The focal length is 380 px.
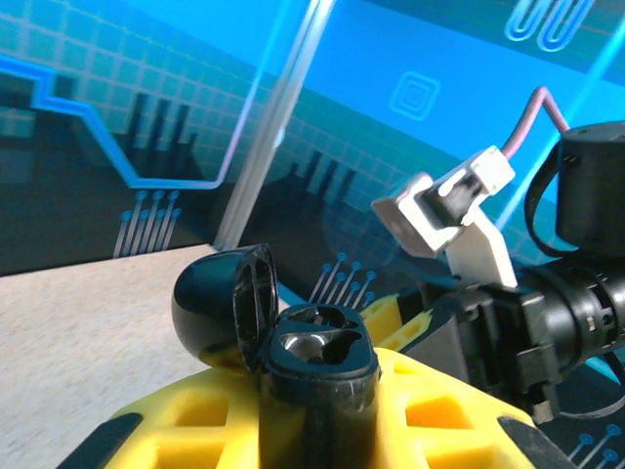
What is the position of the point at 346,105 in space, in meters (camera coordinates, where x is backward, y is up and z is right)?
(-0.772, 0.262, 0.069)

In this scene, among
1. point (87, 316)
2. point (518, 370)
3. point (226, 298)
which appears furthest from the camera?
point (87, 316)

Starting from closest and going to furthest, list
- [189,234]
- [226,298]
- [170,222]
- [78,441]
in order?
[226,298] < [78,441] < [170,222] < [189,234]

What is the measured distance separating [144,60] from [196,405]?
602mm

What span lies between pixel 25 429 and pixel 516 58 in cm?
82.7

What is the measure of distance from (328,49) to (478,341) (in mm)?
738

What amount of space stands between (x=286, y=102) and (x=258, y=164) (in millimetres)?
150

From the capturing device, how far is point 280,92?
2.655 ft

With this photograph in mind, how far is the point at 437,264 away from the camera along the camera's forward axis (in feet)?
2.35

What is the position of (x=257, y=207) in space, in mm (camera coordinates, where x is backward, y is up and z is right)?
(-897, 62, -130)

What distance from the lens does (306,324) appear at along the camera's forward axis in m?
0.08

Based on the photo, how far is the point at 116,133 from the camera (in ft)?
1.88

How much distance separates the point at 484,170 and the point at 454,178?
0.60 inches

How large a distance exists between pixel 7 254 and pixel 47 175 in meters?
0.13

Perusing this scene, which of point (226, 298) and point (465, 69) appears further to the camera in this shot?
point (465, 69)

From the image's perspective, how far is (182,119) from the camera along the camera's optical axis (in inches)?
25.87

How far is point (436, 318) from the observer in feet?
0.57

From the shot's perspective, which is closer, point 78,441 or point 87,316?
point 78,441

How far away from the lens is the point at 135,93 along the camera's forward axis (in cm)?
56.3

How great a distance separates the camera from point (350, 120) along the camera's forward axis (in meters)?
0.77

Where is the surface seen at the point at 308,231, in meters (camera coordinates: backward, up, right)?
(-0.840, 0.006, -0.010)

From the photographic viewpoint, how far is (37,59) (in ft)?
1.45

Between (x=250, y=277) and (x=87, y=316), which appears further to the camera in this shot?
(x=87, y=316)
